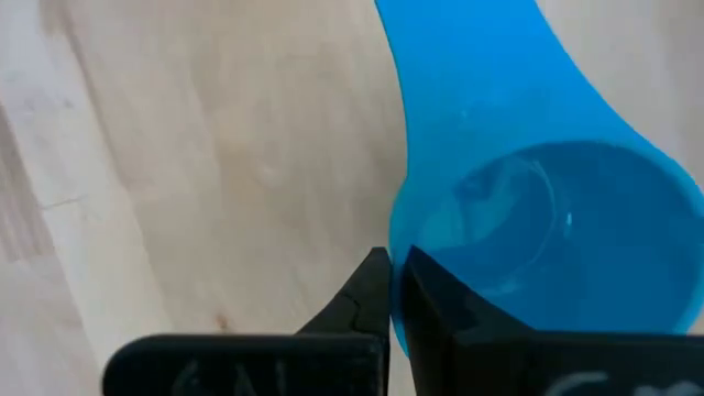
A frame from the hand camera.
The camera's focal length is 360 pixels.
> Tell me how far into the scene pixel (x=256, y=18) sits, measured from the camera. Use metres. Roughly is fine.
0.15 metres
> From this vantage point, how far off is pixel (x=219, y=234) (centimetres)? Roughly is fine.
16 centimetres
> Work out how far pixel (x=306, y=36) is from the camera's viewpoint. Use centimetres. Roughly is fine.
15 centimetres
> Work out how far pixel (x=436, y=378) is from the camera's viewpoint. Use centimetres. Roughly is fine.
7 centimetres
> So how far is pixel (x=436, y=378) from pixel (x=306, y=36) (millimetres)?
135 millimetres
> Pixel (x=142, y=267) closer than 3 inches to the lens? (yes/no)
No
